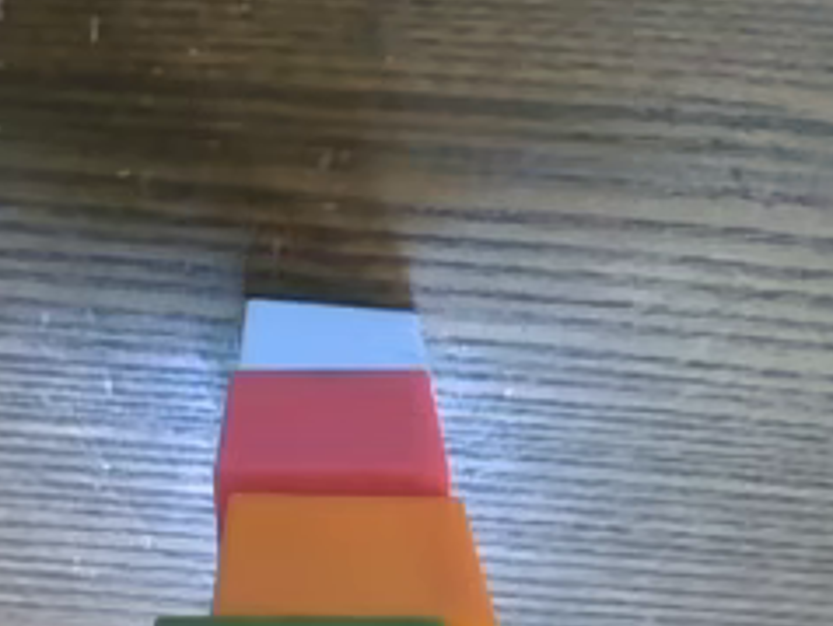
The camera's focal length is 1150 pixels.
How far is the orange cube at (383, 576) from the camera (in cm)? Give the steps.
Physical size ≈ 3.0 cm
Edges: (227, 515), (491, 618)
Size in pixels = √((491 − 227)² + (618 − 515)²) = 283 px
Distance from the camera = focal length × physical size ÷ size in pixels = 1150 × 3.0 ÷ 283 = 12.2 cm
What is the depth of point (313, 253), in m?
0.168
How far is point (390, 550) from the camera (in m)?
0.118
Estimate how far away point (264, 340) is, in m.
0.164
